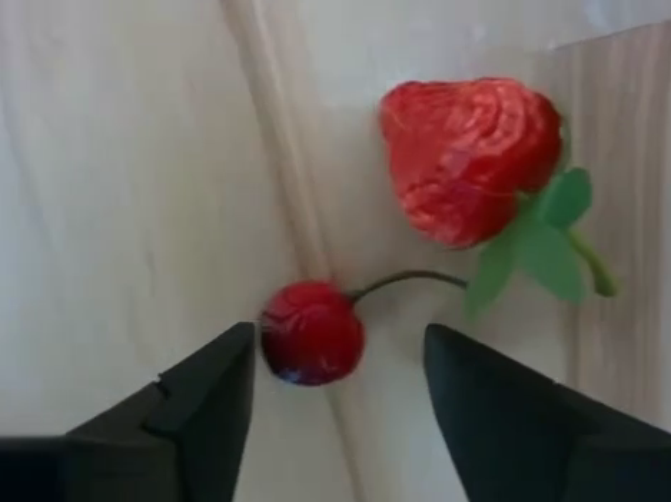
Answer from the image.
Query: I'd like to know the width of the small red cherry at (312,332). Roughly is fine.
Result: It's about 2 cm across.
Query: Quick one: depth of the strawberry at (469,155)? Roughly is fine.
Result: 8 cm.
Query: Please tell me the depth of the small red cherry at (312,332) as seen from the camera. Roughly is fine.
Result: About 9 cm.
